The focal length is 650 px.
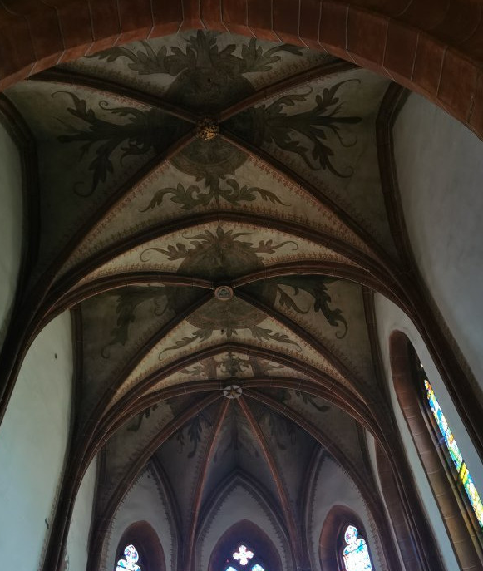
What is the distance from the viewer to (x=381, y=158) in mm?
10254

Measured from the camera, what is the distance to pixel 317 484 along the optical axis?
50.2 feet

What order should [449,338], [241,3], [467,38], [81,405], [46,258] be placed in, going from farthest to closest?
1. [81,405]
2. [46,258]
3. [449,338]
4. [241,3]
5. [467,38]

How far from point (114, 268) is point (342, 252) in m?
3.90

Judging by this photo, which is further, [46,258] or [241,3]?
[46,258]

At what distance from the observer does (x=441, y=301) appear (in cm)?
845

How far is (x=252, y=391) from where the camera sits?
1489 cm

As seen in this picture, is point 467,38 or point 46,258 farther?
point 46,258

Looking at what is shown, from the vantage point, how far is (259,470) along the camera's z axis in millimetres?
16180

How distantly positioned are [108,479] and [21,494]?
4994 millimetres

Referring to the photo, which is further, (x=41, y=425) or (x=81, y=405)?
(x=81, y=405)

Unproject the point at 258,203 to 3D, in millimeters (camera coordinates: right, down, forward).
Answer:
(300, -1411, 11091)

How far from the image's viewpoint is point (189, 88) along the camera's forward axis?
9680 mm

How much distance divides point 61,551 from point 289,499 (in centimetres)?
671

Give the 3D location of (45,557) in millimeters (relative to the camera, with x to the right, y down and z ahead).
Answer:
(-2903, 4022, 9642)

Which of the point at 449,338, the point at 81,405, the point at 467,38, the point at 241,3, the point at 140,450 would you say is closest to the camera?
the point at 467,38

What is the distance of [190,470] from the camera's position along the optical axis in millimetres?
15705

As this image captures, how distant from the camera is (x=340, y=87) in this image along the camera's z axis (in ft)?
31.8

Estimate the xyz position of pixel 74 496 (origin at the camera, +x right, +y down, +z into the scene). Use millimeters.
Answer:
(-2772, 3503, 10802)

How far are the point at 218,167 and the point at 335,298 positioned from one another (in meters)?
3.60

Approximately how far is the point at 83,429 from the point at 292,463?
6017mm

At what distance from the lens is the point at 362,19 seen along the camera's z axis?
5048 millimetres

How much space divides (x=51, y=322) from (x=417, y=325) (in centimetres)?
607
